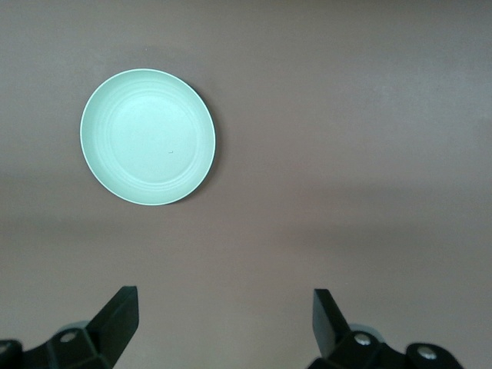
**In 3D, how far are the fingertips from the mint green plate seen at <147, 137>? I need it in m.**
~0.410m.

